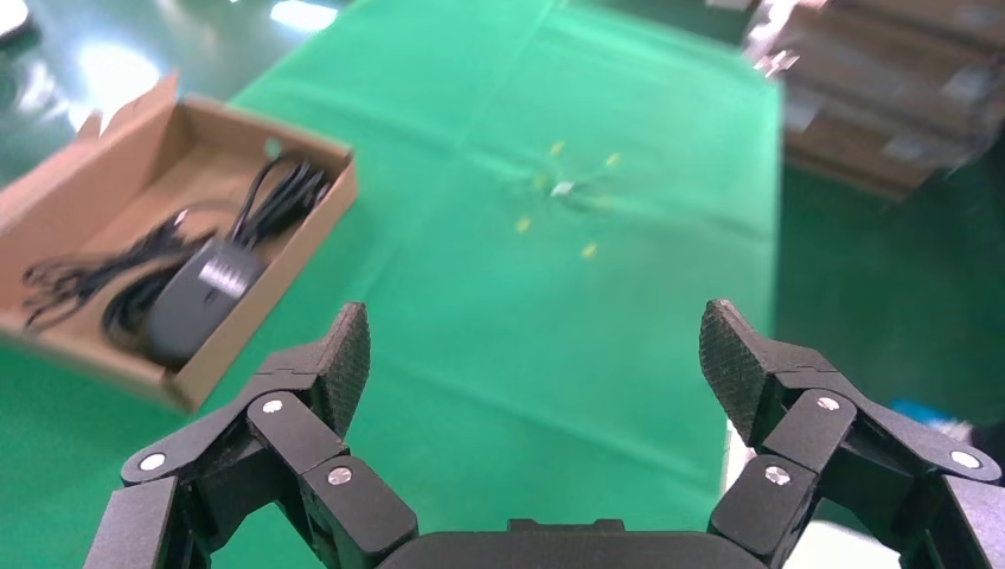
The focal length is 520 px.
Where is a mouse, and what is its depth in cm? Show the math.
Position in the image: (196, 299)
Edges: (150, 355), (242, 247)
Apparent span = sqrt((242 - 150)^2 + (355 - 247)^2) = 142 px
Real span ≈ 9.5 cm
Depth = focal length * real span / apparent span = 520 * 9.5 / 142 = 34.8 cm
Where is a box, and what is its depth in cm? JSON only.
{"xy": [260, 302], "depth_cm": 38.6}
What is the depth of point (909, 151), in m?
1.585
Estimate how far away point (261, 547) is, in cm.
31.1
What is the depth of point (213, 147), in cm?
49.5
